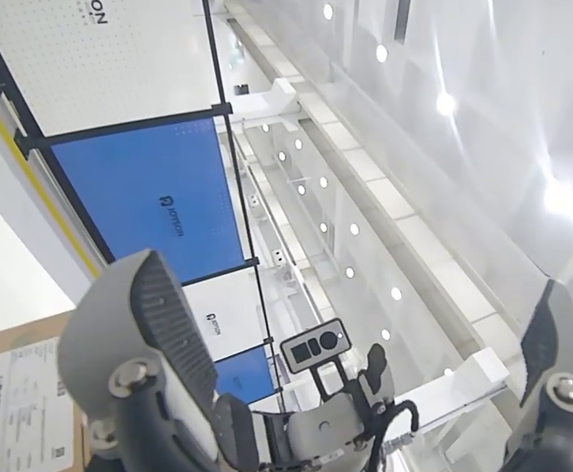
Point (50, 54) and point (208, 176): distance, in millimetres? 1024 mm
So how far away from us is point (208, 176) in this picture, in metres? 2.700 m
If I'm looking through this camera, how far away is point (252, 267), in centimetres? 337.8 cm
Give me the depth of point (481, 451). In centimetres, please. 526.7 cm
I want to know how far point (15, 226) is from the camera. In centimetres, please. 197.6 cm
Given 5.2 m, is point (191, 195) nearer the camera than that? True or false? true
